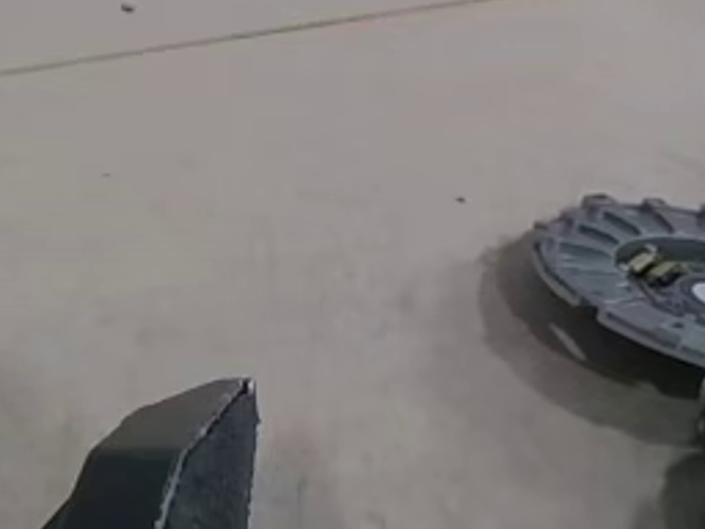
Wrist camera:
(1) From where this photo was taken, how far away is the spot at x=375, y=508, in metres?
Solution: roughly 0.182 metres
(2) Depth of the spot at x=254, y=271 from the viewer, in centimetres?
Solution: roughly 22.3 centimetres
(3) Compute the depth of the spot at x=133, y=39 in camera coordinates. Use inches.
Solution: roughly 11.2 inches
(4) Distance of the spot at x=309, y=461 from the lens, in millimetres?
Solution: roughly 186 millimetres
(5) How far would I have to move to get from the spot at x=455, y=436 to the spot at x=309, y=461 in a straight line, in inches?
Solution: roughly 1.2 inches
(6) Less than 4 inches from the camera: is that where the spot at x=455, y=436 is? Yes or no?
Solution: no
